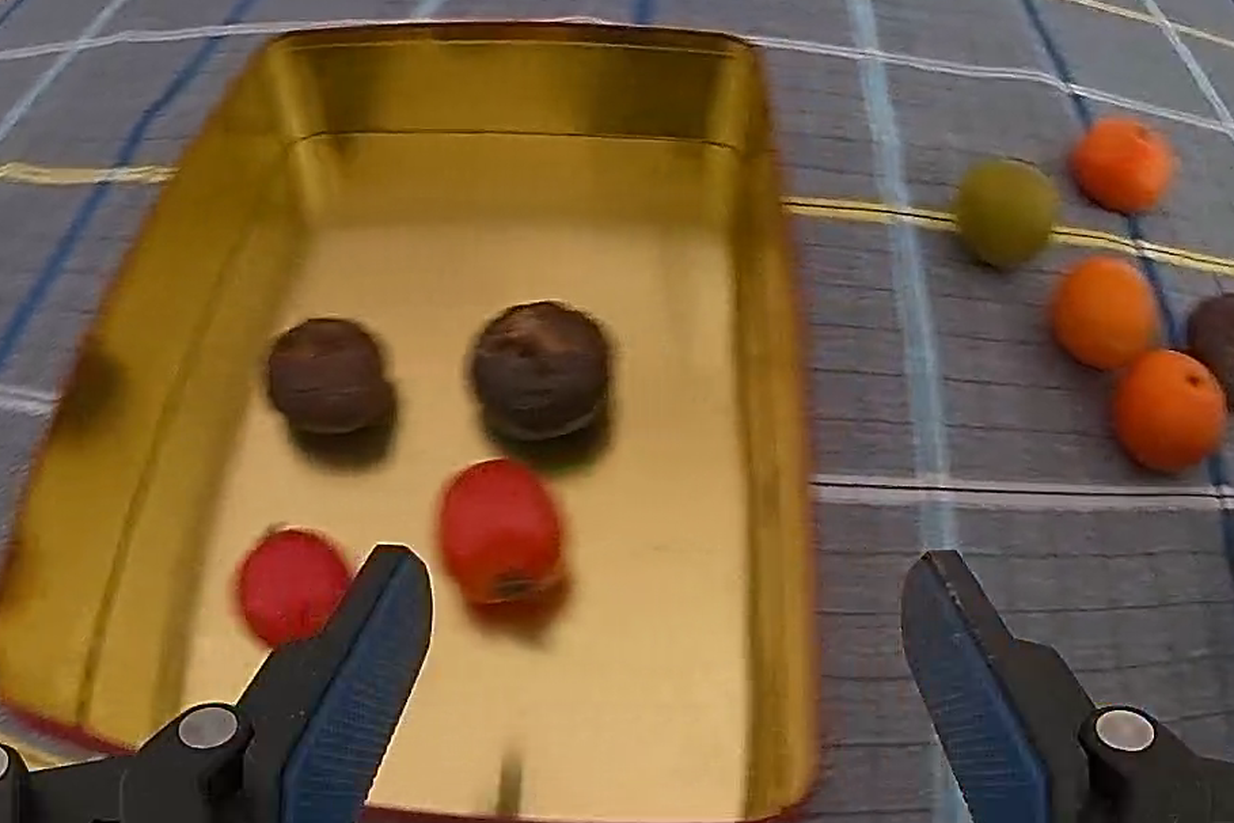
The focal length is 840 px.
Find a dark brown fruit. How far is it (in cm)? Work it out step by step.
Location: (540, 360)
Edges: (470, 371), (610, 371)
Apparent size = 610 - 470 = 140 px
True size: about 3.6 cm
Distance from the camera = focal length * true size / apparent size = 840 * 3.6 / 140 = 21.6 cm
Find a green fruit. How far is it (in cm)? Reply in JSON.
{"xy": [1009, 201], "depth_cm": 25.3}
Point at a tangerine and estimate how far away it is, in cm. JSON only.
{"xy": [1122, 165], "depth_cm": 28.1}
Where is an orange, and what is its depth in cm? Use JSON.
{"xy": [1168, 404], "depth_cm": 21.0}
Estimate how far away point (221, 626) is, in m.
0.183
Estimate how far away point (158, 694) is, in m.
0.168
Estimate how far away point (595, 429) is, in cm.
22.6
